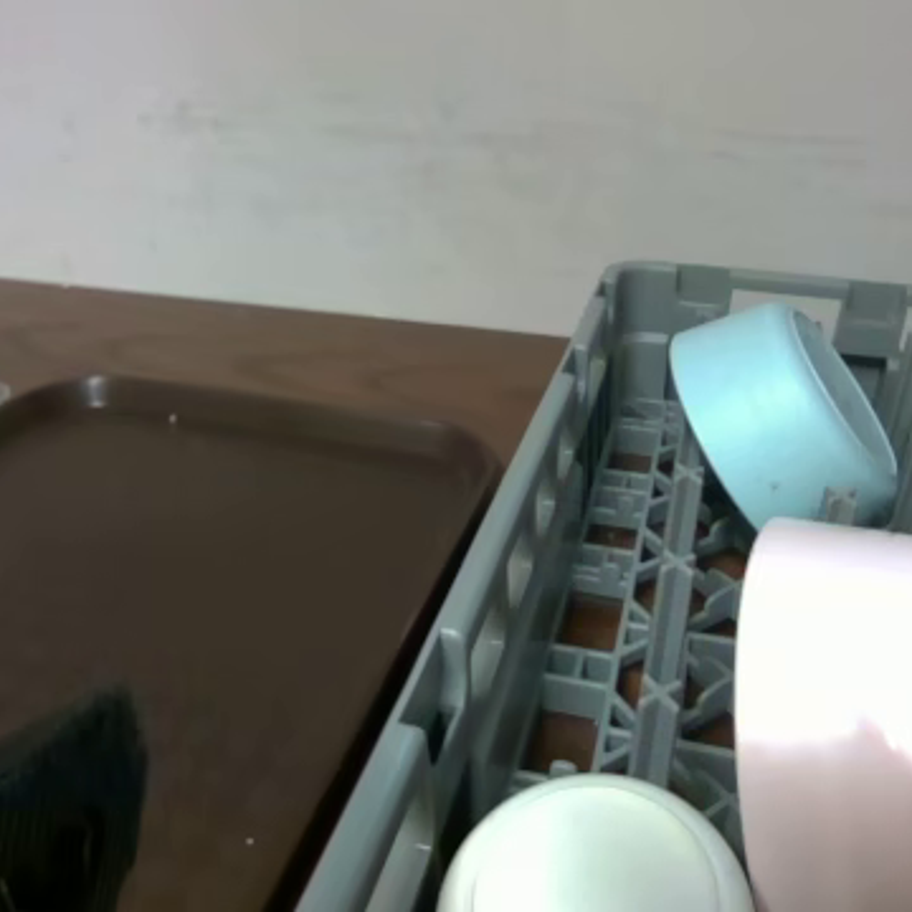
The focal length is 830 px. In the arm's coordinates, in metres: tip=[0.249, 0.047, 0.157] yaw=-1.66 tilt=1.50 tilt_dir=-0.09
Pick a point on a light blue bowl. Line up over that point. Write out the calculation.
Light blue bowl: pixel (776, 404)
Spot straight below the gripper: below the image
Error right in the image ≈ 0.092 m
Error up in the image ≈ 0.220 m
Image right, in the arm's axes = (cos(yaw), sin(yaw)) = (cos(-1.66), sin(-1.66)) = (-0.089, -0.996)
Image up, in the arm's axes = (-sin(yaw), cos(yaw)) = (0.996, -0.089)
Move = error right × image right + error up × image up = 0.092 × (-0.089, -0.996) + 0.220 × (0.996, -0.089) = (0.211, -0.111) m
New position = tip + move = (0.249, 0.047) + (0.211, -0.111) = (0.460, -0.064) m
Distance to move = √(0.211² + (-0.111)²) = 0.238 m
Lined up before moving (within 0.02 m)? 0.238 ≥ 0.02, so no
